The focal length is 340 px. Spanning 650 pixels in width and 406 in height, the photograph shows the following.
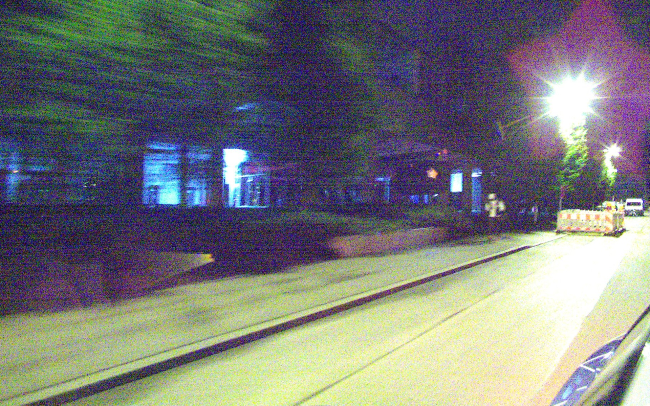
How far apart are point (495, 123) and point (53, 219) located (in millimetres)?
24543

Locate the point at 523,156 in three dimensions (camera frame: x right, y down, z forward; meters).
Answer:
(13.20, -2.67, 21.89)

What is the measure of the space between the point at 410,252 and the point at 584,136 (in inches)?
932

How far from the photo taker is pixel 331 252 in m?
8.60

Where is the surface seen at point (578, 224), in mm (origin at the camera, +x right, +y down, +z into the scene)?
(16204, 1508, 21154)

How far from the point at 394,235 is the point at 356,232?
5.50ft

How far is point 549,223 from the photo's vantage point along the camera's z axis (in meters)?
23.1

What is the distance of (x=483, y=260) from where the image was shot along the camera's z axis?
29.0 feet

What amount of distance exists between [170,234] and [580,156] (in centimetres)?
2996

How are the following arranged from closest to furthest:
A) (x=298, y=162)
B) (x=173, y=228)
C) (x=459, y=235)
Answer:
(x=173, y=228)
(x=298, y=162)
(x=459, y=235)

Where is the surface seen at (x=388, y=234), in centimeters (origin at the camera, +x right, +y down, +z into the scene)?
(204, 102, 1009)

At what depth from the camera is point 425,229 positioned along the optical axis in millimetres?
11710

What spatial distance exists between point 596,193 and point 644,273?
128 ft

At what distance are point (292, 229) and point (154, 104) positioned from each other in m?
4.22

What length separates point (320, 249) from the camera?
8.57m

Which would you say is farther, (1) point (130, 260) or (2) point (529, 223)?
(2) point (529, 223)

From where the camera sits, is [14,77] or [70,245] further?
[70,245]

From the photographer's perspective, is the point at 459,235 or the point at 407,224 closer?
the point at 407,224

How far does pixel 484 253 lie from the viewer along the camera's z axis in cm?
965

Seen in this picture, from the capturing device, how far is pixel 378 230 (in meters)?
10.3

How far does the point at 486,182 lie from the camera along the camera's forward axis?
24.9m

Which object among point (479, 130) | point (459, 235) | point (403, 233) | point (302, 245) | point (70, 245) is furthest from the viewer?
point (479, 130)

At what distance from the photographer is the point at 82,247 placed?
5198 mm
